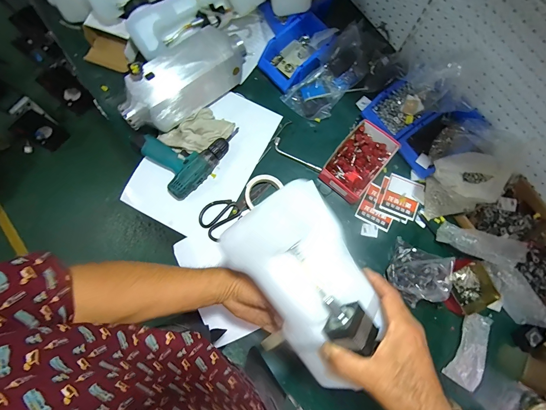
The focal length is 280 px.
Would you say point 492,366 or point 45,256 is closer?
point 45,256

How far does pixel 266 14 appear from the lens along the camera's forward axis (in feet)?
2.59

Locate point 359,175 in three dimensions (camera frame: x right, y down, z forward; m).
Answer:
(0.219, -0.074, 0.719)

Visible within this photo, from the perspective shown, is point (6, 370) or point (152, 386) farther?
point (152, 386)

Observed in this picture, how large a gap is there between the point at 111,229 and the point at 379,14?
1430mm

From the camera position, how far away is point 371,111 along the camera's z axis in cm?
73.2

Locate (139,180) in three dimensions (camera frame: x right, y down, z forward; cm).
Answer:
(-34.6, -6.3, 73.8)

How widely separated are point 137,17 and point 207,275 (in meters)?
0.64

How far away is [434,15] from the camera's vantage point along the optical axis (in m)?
0.64

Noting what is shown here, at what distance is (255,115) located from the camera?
778mm

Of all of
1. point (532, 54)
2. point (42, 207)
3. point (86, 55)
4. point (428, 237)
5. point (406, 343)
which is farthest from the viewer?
point (42, 207)

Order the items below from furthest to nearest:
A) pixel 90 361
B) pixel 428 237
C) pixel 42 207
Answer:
pixel 42 207 → pixel 428 237 → pixel 90 361

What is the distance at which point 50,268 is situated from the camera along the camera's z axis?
0.945 feet

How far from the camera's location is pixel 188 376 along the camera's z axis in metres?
0.36

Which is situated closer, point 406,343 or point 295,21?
point 406,343

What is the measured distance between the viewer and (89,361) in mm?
268

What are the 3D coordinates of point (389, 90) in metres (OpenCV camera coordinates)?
(0.294, -0.290, 0.719)

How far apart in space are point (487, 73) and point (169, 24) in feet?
2.41

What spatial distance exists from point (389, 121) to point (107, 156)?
1332mm

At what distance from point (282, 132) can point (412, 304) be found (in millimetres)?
534

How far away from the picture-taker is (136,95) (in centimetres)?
65.9

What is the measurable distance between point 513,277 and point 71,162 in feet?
5.95

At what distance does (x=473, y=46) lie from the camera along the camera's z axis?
23.63 inches
